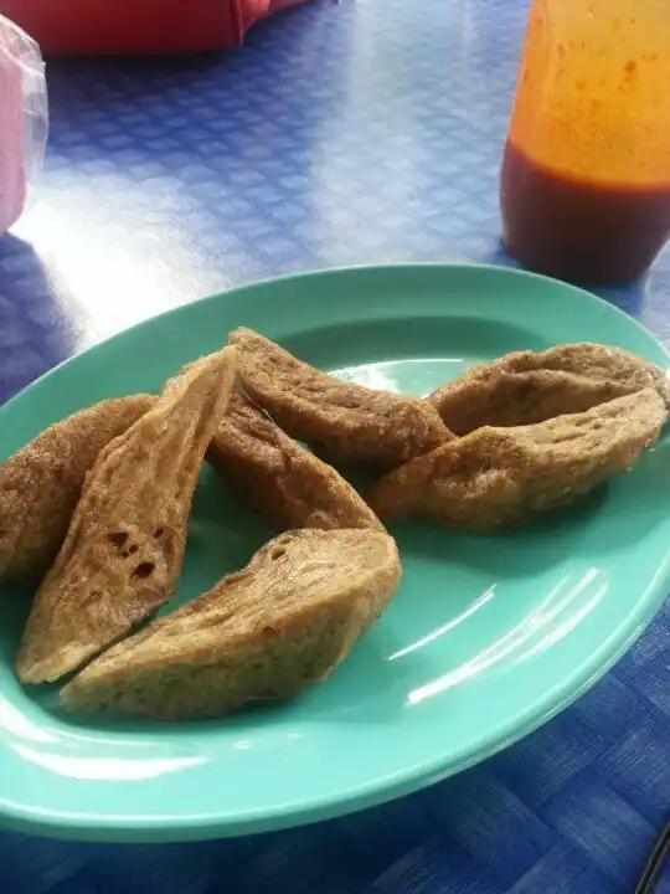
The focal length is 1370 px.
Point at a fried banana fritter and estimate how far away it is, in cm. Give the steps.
Position in the image: (250, 631)
Opposite edges: (71, 708), (398, 559)
Size in the image = √((398 − 71)² + (708 − 559)²) = 359 px
Actual size ≈ 10.0 cm
Depth = focal length × actual size ÷ size in the image = 1370 × 10.0 ÷ 359 = 38.2 cm
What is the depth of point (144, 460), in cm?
43.3
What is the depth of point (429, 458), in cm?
46.1
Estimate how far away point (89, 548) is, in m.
0.42
